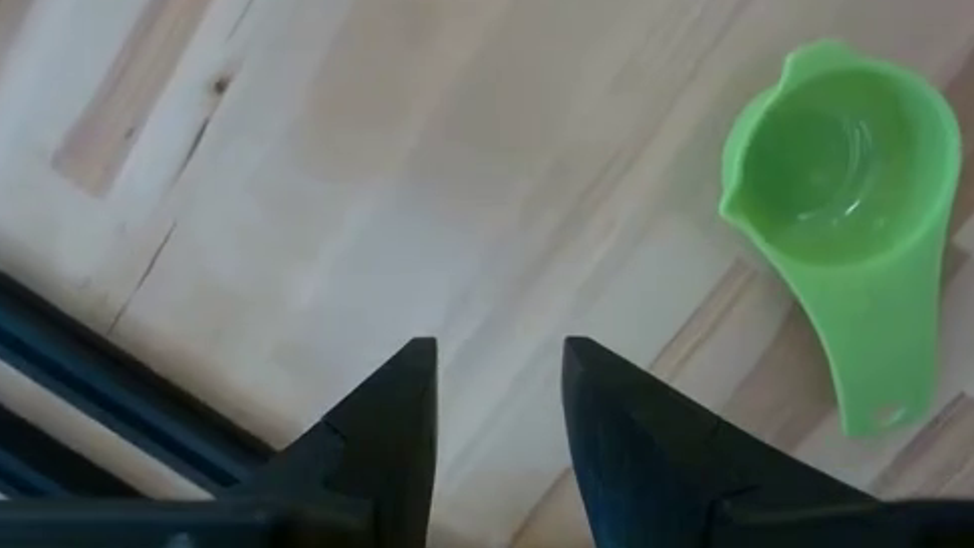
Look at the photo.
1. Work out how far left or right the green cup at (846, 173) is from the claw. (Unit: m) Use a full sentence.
The lateral offset of the green cup at (846, 173) from the gripper fingertips is 0.127 m right.
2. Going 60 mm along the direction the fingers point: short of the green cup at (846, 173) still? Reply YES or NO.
YES
